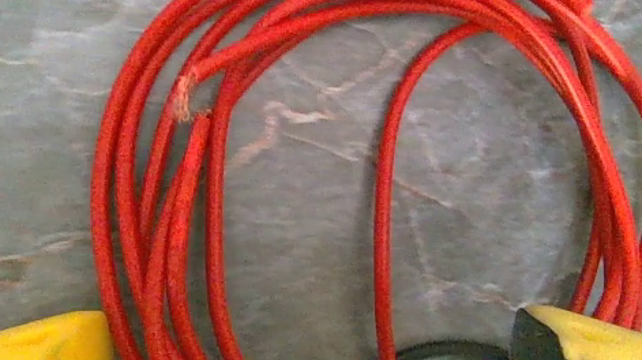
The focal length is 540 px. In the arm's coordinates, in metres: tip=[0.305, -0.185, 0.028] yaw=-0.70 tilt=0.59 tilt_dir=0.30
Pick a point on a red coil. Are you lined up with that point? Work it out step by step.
Red coil: at (151, 261)
Where the gripper would land: (282, 311)
Error right in the image ≈ -0.026 m
Error up in the image ≈ 0.014 m
Image right, in the arm's axes = (cos(yaw), sin(yaw)) = (cos(-0.70), sin(-0.70)) = (0.765, -0.644)
Image up, in the arm's axes = (-sin(yaw), cos(yaw)) = (0.644, 0.765)
Move = error right · image right + error up · image up = -0.026 · (0.765, -0.644) + 0.014 · (0.644, 0.765) = (-0.011, 0.027) m
New position = tip + move = (0.305, -0.185) + (-0.011, 0.027) = (0.294, -0.158) m
Length of the move = √((-0.011)² + 0.027²) = 0.029 m
Lined up (within 0.02 m)? 0.029 ≥ 0.02, so no
